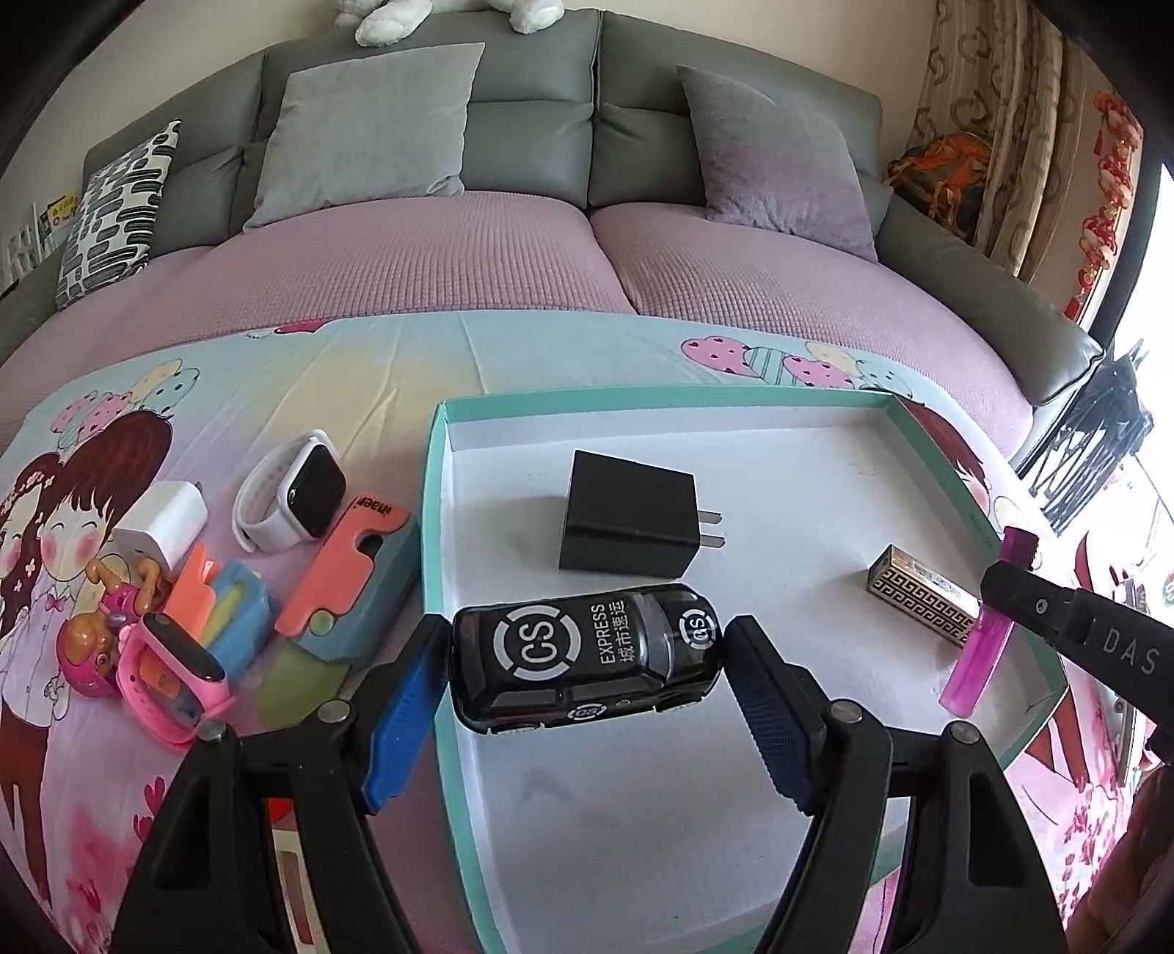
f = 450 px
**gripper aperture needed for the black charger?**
roughly 5.1cm

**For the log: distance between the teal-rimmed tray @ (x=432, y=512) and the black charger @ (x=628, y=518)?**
roughly 7.4cm

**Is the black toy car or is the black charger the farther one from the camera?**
the black charger

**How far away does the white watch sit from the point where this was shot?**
roughly 16.1cm

